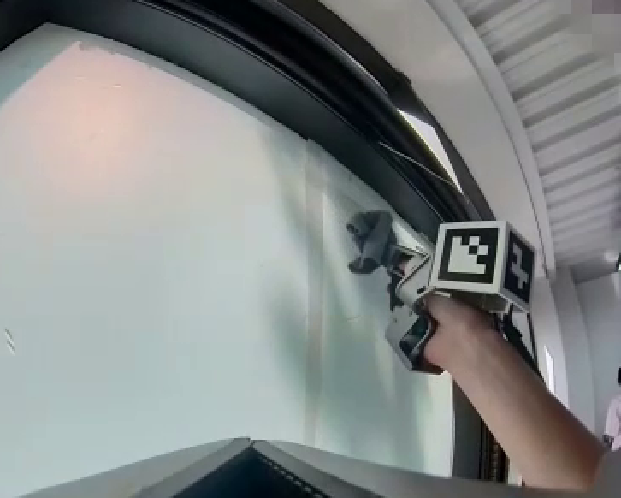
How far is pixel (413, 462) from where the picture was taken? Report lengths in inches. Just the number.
11.5

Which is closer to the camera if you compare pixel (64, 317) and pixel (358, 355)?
pixel (64, 317)

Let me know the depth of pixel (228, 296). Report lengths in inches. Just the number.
7.8

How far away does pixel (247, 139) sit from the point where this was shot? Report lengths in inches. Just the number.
11.9

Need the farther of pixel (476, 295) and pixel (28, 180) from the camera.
pixel (476, 295)

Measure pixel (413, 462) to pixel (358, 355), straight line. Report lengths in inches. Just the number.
8.0

